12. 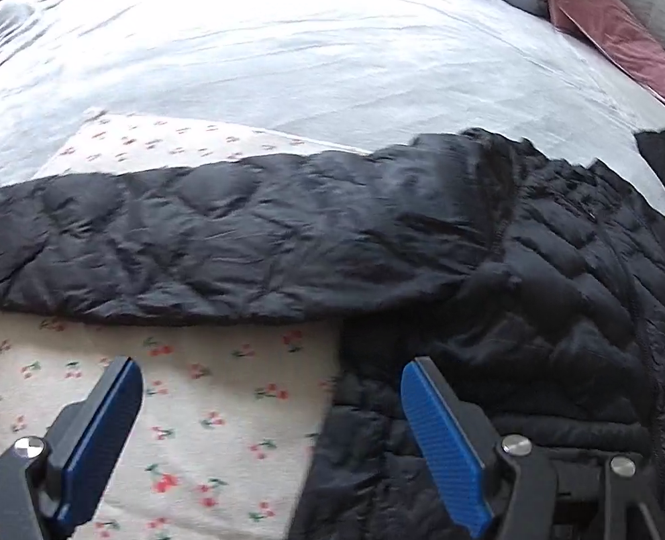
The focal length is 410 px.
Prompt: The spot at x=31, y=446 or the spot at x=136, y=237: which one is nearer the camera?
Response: The spot at x=31, y=446.

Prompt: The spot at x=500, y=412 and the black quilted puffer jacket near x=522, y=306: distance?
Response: Approx. 0.070 meters.

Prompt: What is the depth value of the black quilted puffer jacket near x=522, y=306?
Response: Approx. 0.250 meters.

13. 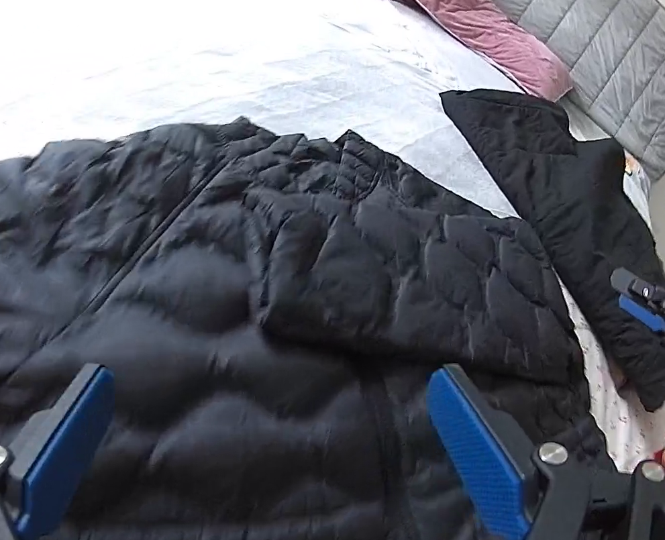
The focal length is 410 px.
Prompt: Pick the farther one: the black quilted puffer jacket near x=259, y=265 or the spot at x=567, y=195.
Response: The spot at x=567, y=195.

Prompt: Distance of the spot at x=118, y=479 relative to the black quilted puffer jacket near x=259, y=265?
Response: Approx. 0.163 meters.

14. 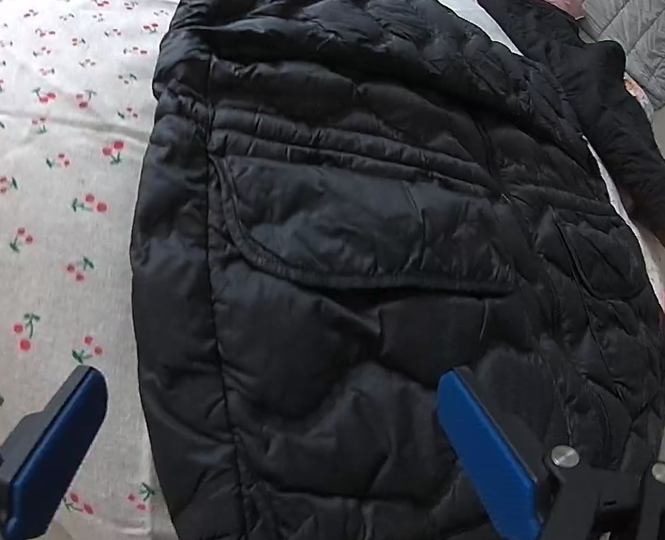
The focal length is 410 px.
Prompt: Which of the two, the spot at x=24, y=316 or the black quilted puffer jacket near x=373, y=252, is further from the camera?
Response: The black quilted puffer jacket near x=373, y=252.

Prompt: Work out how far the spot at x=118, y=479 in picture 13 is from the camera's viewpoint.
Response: Approx. 0.159 meters.

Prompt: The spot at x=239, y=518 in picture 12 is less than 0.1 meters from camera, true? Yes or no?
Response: No.

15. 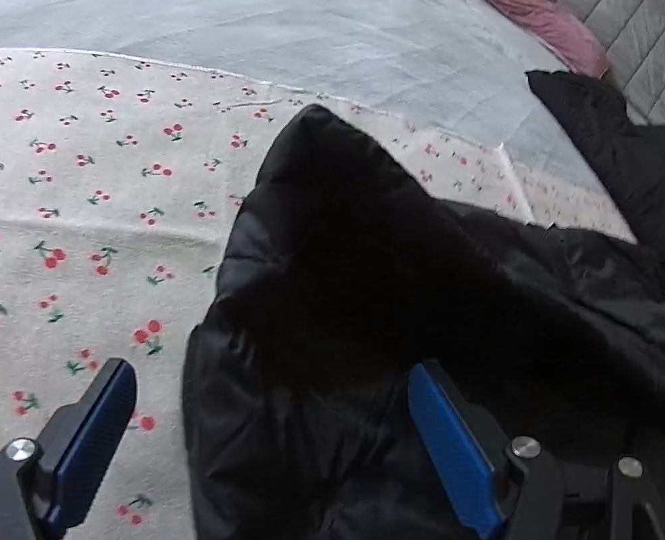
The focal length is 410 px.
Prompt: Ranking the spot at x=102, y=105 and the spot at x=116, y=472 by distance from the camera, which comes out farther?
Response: The spot at x=102, y=105.

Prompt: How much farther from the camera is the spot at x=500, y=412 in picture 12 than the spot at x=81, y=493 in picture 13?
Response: 0.076 meters.

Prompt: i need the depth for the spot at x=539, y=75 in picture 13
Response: Approx. 1.005 meters.

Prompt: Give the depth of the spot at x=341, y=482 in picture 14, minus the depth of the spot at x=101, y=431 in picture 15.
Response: 0.076 meters.

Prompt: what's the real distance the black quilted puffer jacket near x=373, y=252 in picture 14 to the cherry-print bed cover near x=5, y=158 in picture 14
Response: Approx. 0.200 meters.

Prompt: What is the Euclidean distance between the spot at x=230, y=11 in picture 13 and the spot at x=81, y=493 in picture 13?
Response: Approx. 0.684 meters.

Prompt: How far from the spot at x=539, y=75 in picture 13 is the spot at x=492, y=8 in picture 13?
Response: Approx. 0.316 meters.

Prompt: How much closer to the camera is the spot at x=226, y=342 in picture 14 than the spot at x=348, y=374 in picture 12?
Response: 0.065 meters.

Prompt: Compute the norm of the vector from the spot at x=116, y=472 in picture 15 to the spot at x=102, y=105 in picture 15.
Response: Approx. 0.208 meters.

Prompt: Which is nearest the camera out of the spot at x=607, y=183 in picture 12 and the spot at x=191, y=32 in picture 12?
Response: The spot at x=607, y=183 in picture 12.

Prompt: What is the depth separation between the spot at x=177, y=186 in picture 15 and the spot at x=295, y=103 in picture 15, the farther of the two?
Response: Approx. 0.080 meters.

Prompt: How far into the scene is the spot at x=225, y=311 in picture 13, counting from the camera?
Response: Approx. 0.240 meters.

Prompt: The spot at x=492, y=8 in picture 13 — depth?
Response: Approx. 1.091 meters.

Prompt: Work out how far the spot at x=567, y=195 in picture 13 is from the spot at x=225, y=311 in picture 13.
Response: Approx. 0.508 meters.

